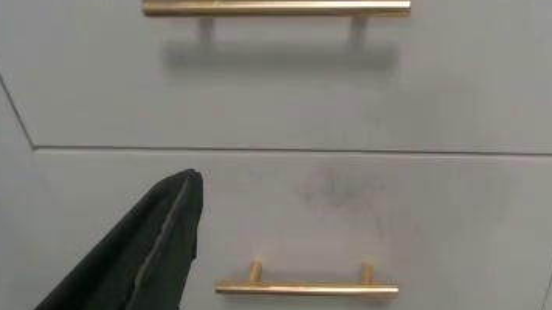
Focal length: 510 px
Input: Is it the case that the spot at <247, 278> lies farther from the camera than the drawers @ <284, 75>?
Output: yep
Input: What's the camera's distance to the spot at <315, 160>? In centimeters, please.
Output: roughly 35.9 cm
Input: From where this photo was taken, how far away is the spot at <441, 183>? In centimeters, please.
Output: roughly 35.2 cm
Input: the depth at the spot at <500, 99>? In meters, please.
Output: roughly 0.311 m
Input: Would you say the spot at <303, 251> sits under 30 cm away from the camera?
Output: nope
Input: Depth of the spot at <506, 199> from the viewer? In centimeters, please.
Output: roughly 35.1 cm
